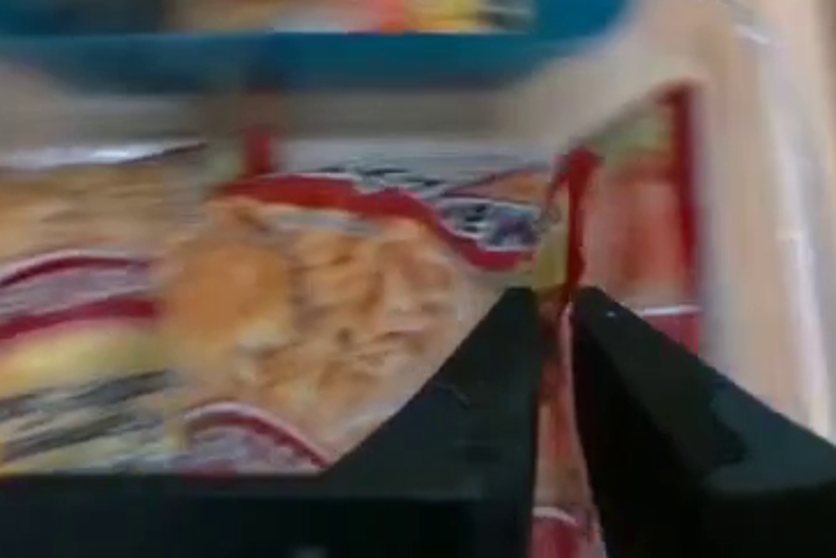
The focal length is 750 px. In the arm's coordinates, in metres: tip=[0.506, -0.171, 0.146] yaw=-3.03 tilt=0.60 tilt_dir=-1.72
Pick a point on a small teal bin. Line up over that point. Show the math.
Small teal bin: at (58, 24)
Where the gripper would land: (446, 335)
Error right in the picture ≈ -0.107 m
Error up in the picture ≈ 0.074 m
Picture right, in the arm's axes = (cos(yaw), sin(yaw)) = (cos(-3.03), sin(-3.03)) = (-0.994, -0.111)
Picture up, in the arm's axes = (-sin(yaw), cos(yaw)) = (0.111, -0.994)
Move = error right * picture right + error up * picture up = -0.107 * (-0.994, -0.111) + 0.074 * (0.111, -0.994) = (0.115, -0.062) m
Target = tip + move = (0.506, -0.171) + (0.115, -0.062) = (0.621, -0.233) m
Distance to move = sqrt(0.115^2 + (-0.062)^2) = 0.131 m
Lined up before moving (within 0.02 m)? 0.131 >= 0.02, so no
